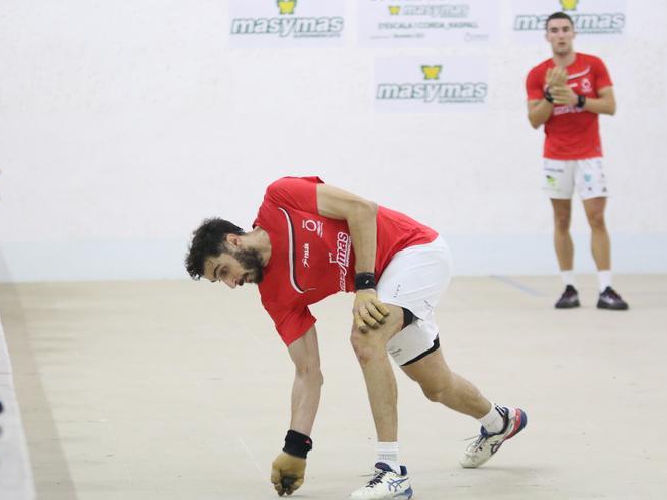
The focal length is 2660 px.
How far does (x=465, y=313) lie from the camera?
16.4 meters

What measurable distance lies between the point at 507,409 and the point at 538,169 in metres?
11.0

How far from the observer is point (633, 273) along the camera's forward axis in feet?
67.2

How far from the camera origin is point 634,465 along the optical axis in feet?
29.4

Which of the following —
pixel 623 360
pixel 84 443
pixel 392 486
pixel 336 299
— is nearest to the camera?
pixel 392 486

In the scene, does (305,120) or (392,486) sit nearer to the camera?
(392,486)

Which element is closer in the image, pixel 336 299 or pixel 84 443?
pixel 84 443

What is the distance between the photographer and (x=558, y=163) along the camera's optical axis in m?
16.7

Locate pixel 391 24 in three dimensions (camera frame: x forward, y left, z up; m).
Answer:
(19.59, -0.43, 1.66)

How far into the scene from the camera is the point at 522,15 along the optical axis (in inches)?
778

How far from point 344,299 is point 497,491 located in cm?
951

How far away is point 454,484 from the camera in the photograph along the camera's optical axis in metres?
8.62

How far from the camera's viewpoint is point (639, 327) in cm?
1515

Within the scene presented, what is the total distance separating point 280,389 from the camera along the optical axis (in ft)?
38.3

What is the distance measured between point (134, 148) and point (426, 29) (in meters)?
2.34

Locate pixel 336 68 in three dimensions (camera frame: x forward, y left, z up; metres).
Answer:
(19.64, -0.02, 1.34)

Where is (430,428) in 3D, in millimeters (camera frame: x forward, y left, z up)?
(10156, -369, -683)

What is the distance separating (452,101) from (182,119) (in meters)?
2.05

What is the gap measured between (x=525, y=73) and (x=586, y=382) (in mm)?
8271

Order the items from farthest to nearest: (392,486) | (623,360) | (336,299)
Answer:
(336,299) → (623,360) → (392,486)

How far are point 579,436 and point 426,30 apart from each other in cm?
1012

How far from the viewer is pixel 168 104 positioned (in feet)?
63.6
